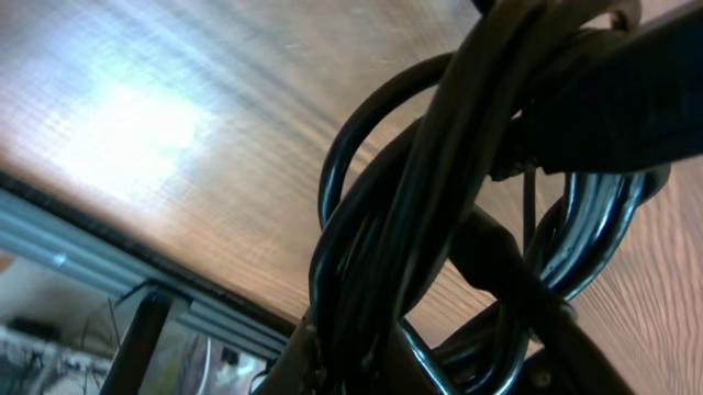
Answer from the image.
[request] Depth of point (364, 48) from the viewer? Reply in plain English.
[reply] Point (364, 48) lies at roughly 20.4 centimetres from the camera.
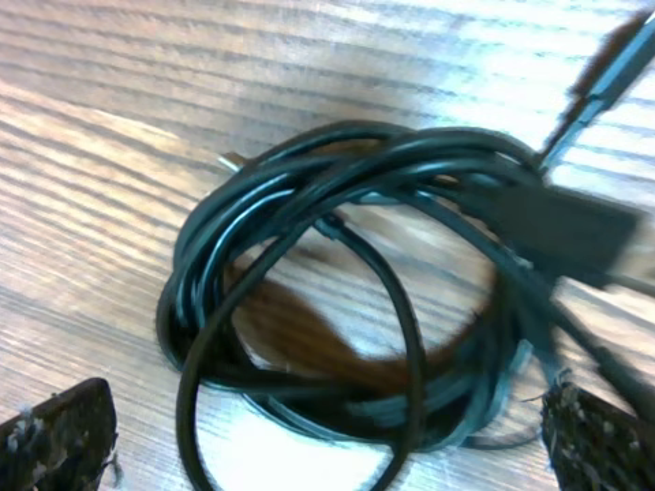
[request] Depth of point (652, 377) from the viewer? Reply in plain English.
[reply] Point (652, 377) lies at roughly 13.9 centimetres from the camera.
